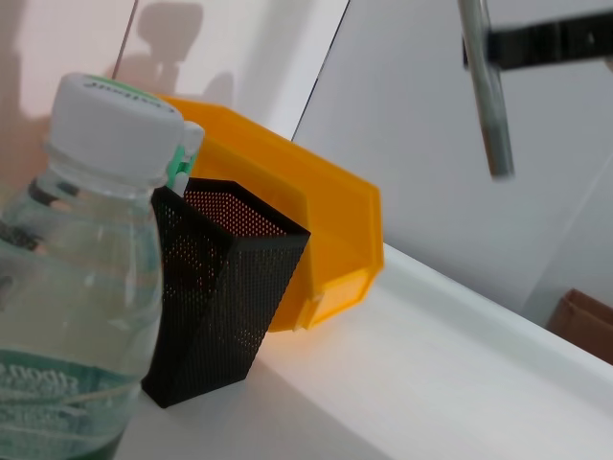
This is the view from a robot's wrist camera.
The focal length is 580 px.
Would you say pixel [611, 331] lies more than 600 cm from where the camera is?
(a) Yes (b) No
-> b
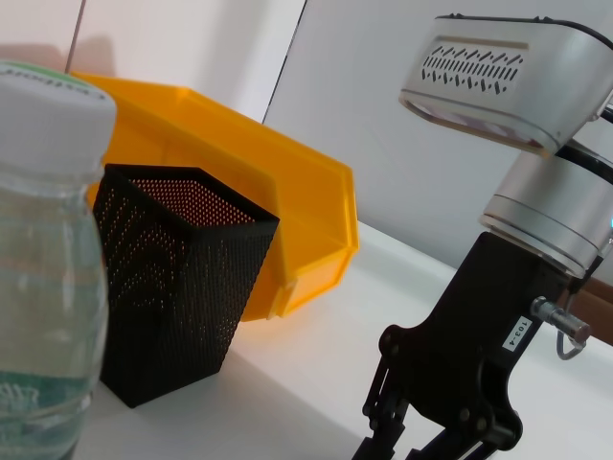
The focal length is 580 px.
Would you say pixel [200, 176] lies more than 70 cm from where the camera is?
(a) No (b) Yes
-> a
